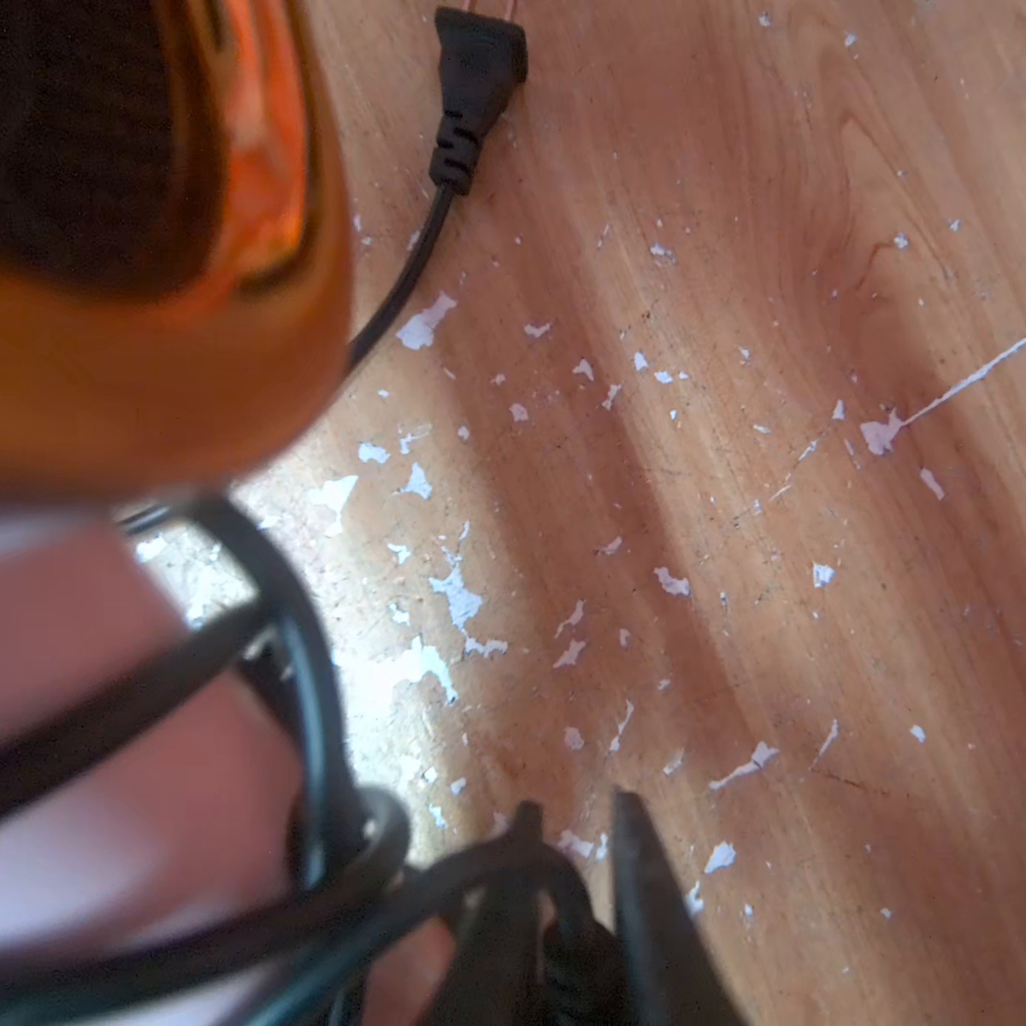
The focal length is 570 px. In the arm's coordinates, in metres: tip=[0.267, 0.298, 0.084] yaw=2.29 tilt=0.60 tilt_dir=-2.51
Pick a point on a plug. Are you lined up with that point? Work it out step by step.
Plug: at (486, 44)
Where the gripper would land, going straight down: (568, 726)
Error right in the picture: about -0.026 m
Error up in the picture: about 0.180 m
Picture right, in the arm's axes = (cos(yaw), sin(yaw)) = (cos(2.29), sin(2.29)) = (-0.659, 0.752)
Picture up, in the arm's axes = (-sin(yaw), cos(yaw)) = (-0.752, -0.659)
Move = error right * picture right + error up * picture up = -0.026 * (-0.659, 0.752) + 0.180 * (-0.752, -0.659) = (-0.118, -0.138) m
Goal = tip + move = (0.267, 0.298) + (-0.118, -0.138) = (0.149, 0.160) m
Distance to move = sqrt((-0.118)^2 + (-0.138)^2) = 0.182 m
Lined up (within 0.02 m)? 0.182 >= 0.02, so no
